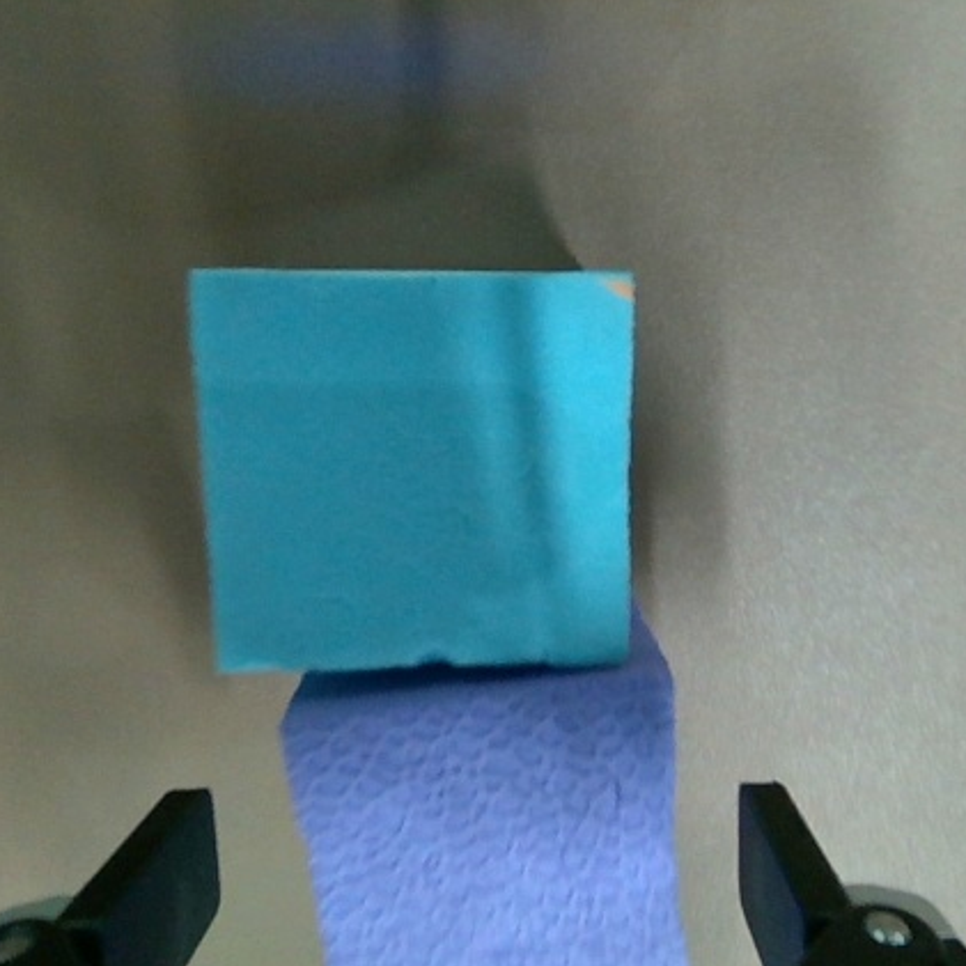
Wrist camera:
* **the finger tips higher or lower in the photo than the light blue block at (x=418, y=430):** Lower
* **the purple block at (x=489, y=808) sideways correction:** Right: 0.003 meters
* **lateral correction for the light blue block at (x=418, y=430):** Left: 0.007 meters
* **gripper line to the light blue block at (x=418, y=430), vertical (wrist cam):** Up: 0.070 meters
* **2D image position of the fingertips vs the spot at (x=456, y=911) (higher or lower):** Higher
